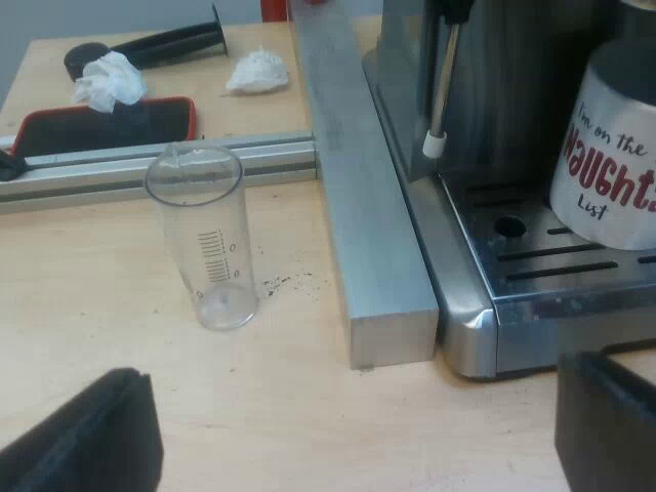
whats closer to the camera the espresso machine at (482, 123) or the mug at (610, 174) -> mug
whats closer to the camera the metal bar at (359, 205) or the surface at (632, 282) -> surface at (632, 282)
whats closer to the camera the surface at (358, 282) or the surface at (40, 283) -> surface at (358, 282)
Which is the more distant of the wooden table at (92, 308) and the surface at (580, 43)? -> wooden table at (92, 308)
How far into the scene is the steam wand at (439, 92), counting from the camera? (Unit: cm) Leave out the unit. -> 36.5
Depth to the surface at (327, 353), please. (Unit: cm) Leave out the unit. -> 38.3
